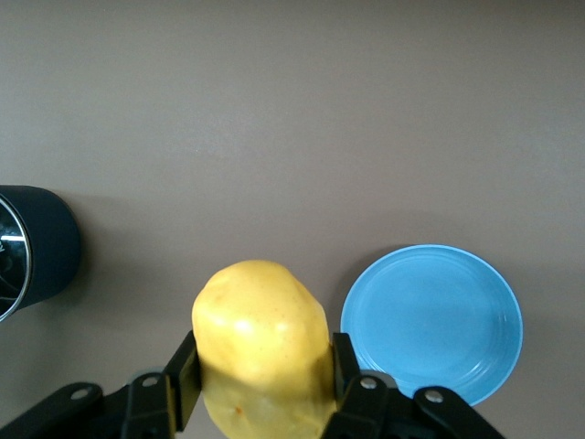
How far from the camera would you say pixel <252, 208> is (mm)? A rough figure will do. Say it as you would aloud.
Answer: four hundred thirty-eight millimetres
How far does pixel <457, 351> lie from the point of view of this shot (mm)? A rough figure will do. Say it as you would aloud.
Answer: four hundred twelve millimetres
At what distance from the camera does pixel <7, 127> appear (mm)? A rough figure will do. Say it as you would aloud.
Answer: four hundred seventy-four millimetres
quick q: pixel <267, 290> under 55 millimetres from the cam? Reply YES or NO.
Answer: NO
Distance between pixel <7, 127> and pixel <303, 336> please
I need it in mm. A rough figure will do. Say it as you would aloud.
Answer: five hundred forty-nine millimetres
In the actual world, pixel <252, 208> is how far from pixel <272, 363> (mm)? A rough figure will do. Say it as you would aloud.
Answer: three hundred twenty-six millimetres
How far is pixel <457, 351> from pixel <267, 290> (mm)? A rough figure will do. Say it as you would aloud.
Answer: three hundred sixty-seven millimetres
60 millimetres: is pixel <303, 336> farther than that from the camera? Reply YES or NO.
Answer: YES
